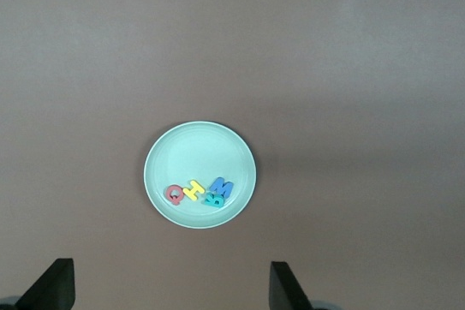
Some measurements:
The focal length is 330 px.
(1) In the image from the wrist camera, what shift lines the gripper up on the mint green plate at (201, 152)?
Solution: 0.9 inches to the right; 0.9 inches up
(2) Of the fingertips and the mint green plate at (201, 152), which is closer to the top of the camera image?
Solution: the mint green plate at (201, 152)
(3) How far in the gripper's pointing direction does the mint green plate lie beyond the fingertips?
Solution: 17.5 inches
